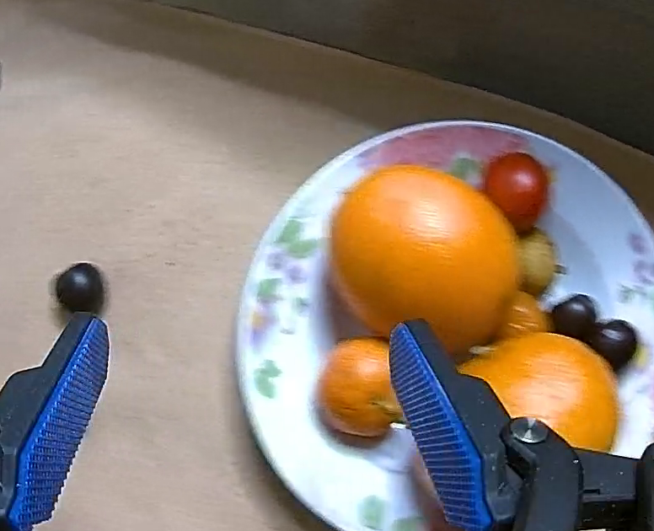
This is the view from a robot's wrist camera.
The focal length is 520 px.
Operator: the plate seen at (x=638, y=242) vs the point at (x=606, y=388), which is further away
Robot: plate seen at (x=638, y=242)
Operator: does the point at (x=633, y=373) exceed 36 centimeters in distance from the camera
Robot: No.
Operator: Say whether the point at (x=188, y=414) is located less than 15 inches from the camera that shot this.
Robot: Yes.
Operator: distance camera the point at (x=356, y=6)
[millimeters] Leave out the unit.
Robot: 214
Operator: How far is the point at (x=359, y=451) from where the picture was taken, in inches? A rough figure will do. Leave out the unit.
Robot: 8
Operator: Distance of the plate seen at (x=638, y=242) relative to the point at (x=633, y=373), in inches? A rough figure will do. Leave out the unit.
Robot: 2
